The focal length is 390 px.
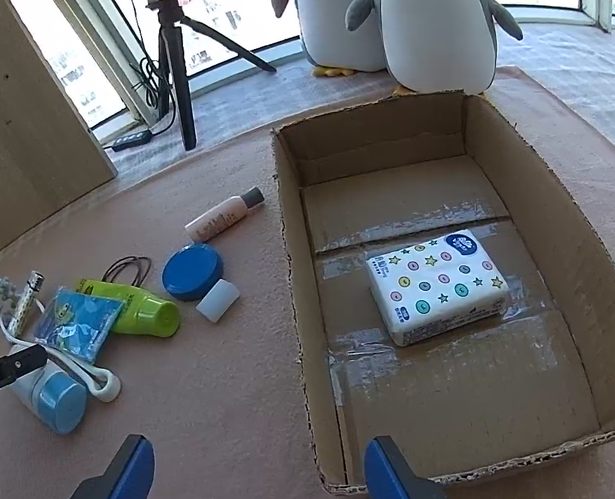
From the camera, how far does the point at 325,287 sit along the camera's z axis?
0.856 ft

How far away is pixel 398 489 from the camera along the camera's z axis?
0.078 m

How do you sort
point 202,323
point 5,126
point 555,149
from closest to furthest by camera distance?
point 202,323
point 555,149
point 5,126

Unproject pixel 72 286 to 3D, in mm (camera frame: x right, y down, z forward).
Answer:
(-241, 28, 348)

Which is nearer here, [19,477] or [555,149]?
[19,477]

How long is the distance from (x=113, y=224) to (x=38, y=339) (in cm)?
15.3

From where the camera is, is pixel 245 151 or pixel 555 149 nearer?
pixel 555 149

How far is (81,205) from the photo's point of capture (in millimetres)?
452

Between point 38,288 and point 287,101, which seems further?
point 287,101

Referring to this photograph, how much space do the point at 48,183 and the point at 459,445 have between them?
0.543 meters

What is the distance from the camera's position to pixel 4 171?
16.08 inches

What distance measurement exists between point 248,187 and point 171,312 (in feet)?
0.480

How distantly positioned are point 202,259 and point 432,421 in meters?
0.206

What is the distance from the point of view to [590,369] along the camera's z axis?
0.576 feet

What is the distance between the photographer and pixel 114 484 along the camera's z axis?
0.234 ft

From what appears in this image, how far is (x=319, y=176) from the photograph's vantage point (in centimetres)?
32.7

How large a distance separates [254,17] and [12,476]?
0.648m

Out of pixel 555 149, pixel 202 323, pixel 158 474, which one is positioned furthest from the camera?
pixel 555 149

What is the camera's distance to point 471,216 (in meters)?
0.271

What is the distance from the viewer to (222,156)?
41.2 cm

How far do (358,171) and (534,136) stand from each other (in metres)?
0.190

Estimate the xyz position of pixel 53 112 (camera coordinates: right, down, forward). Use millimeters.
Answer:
(-301, -193, 391)

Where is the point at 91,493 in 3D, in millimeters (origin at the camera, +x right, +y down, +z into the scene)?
(-50, 55, 67)
